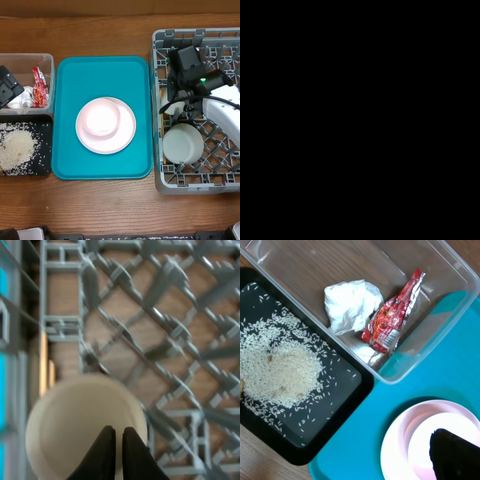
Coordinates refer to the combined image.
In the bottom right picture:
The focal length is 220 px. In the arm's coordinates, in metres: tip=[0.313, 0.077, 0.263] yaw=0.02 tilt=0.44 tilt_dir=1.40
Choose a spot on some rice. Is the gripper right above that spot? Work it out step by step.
Rice: at (275, 370)
Going straight down, the gripper lands at: (313, 377)
Offset right in the picture ≈ -0.063 m
Offset up in the picture ≈ 0.010 m
Picture right, in the arm's axes = (cos(yaw), sin(yaw)) = (cos(0.02), sin(0.02)) = (1.000, 0.020)
Picture up, in the arm's axes = (-sin(yaw), cos(yaw)) = (-0.020, 1.000)
Move = offset right * picture right + offset up * picture up = -0.063 * (1.000, 0.020) + 0.010 * (-0.020, 1.000) = (-0.063, 0.009) m
Target = tip + move = (0.313, 0.077) + (-0.063, 0.009) = (0.250, 0.086) m
Distance to move = sqrt((-0.063)^2 + 0.009^2) = 0.064 m
Lined up (within 0.02 m)? 0.064 >= 0.02, so no
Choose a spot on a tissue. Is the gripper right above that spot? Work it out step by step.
Tissue: at (347, 303)
Going straight down, the gripper lands at: (313, 377)
Offset right in the picture ≈ 0.048 m
Offset up in the picture ≈ 0.112 m
Picture right, in the arm's axes = (cos(yaw), sin(yaw)) = (cos(0.02), sin(0.02)) = (1.000, 0.020)
Picture up, in the arm's axes = (-sin(yaw), cos(yaw)) = (-0.020, 1.000)
Move = offset right * picture right + offset up * picture up = 0.048 * (1.000, 0.020) + 0.112 * (-0.020, 1.000) = (0.046, 0.113) m
Target = tip + move = (0.313, 0.077) + (0.046, 0.113) = (0.359, 0.190) m
Distance to move = sqrt(0.046^2 + 0.113^2) = 0.122 m
Lined up (within 0.02 m)? 0.122 >= 0.02, so no
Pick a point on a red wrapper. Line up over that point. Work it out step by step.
Red wrapper: at (394, 316)
Going straight down, the gripper lands at: (313, 377)
Offset right in the picture ≈ 0.123 m
Offset up in the picture ≈ 0.098 m
Picture right, in the arm's axes = (cos(yaw), sin(yaw)) = (cos(0.02), sin(0.02)) = (1.000, 0.020)
Picture up, in the arm's axes = (-sin(yaw), cos(yaw)) = (-0.020, 1.000)
Move = offset right * picture right + offset up * picture up = 0.123 * (1.000, 0.020) + 0.098 * (-0.020, 1.000) = (0.121, 0.100) m
Target = tip + move = (0.313, 0.077) + (0.121, 0.100) = (0.434, 0.177) m
Distance to move = sqrt(0.121^2 + 0.100^2) = 0.157 m
Lined up before the move (within 0.02 m)? 0.157 >= 0.02, so no
